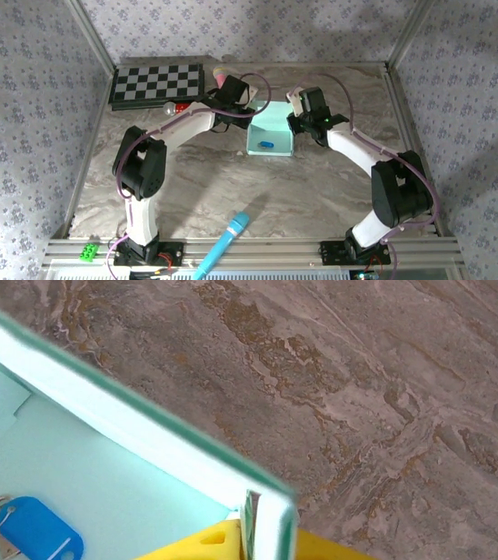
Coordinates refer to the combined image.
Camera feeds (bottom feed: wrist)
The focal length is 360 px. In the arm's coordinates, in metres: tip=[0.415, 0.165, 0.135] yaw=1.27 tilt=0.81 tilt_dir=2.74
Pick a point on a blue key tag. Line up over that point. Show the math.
Blue key tag: pixel (38, 533)
Spot straight below the gripper: (226, 537)
Offset right in the picture ≈ -0.099 m
Offset up in the picture ≈ 0.003 m
Picture right, in the arm's axes = (cos(yaw), sin(yaw)) = (cos(1.27), sin(1.27)) = (0.296, 0.955)
Picture up, in the arm's axes = (-sin(yaw), cos(yaw)) = (-0.955, 0.296)
Move = offset right · picture right + offset up · picture up = -0.099 · (0.296, 0.955) + 0.003 · (-0.955, 0.296) = (-0.032, -0.094) m
New position = tip + move = (0.415, 0.165) + (-0.032, -0.094) = (0.383, 0.071) m
Distance to move = √((-0.032)² + (-0.094)²) = 0.099 m
Lined up to begin with (within 0.02 m)? 0.099 ≥ 0.02, so no
